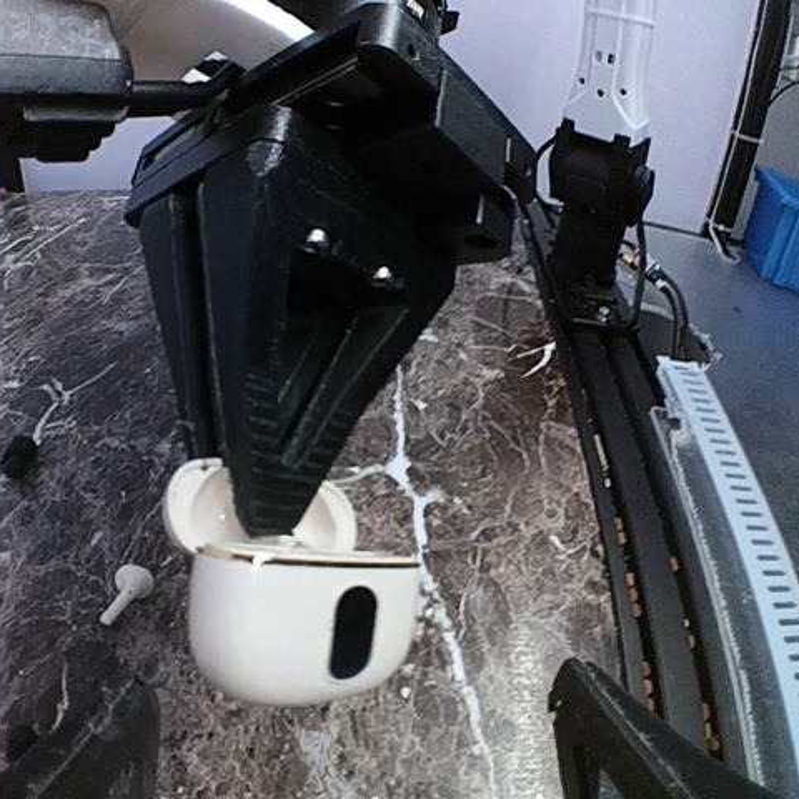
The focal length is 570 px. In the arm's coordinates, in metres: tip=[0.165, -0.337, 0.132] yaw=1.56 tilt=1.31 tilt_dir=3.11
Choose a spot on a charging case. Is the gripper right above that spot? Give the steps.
Charging case: at (300, 620)
Where the gripper would land: below the image
Gap right in the image ≈ -0.011 m
Gap up in the image ≈ 0.011 m
Image right, in the arm's axes = (cos(yaw), sin(yaw)) = (cos(1.56), sin(1.56)) = (0.011, 1.000)
Image up, in the arm's axes = (-sin(yaw), cos(yaw)) = (-1.000, 0.011)
Move = gap right × image right + gap up × image up = -0.011 × (0.011, 1.000) + 0.011 × (-1.000, 0.011) = (-0.011, -0.011) m
New position = tip + move = (0.165, -0.337) + (-0.011, -0.011) = (0.154, -0.348) m
Length of the move = √((-0.011)² + (-0.011)²) = 0.016 m
Lined up (within 0.02 m)? 0.016 < 0.02, so yes
